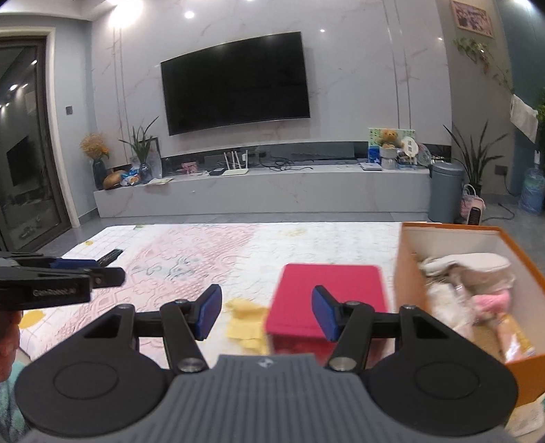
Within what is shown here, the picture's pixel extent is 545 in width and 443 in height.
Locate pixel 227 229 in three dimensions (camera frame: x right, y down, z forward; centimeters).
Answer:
(-12.6, 2.3, 72.7)

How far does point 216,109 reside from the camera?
1.857 metres

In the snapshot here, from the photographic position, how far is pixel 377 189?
1693 millimetres

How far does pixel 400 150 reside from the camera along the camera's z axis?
67.03 inches

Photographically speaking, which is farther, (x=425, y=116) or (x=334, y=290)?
(x=425, y=116)

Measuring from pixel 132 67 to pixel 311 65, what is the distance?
1669 millimetres

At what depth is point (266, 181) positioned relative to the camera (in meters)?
1.844

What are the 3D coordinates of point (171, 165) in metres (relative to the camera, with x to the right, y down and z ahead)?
(-0.933, -0.530, 2.253)

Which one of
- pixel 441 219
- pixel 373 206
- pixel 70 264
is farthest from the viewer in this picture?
pixel 373 206

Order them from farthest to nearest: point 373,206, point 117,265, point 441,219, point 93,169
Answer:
point 93,169 > point 373,206 > point 441,219 > point 117,265

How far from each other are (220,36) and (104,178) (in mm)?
1806

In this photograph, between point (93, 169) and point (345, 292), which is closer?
point (345, 292)

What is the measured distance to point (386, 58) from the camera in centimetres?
151.7

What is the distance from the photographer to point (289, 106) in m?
1.749

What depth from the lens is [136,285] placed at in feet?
1.621

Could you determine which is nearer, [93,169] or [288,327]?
[288,327]

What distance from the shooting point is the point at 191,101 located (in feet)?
6.108

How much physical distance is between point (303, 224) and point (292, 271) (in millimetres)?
408

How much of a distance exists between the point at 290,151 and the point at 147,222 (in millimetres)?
1367

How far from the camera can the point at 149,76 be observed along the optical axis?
6.262ft

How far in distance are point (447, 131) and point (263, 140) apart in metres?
1.499

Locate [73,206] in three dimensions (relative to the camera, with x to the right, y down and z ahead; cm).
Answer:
(-212.6, -18.4, 216.7)

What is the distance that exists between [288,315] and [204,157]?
2.105 m
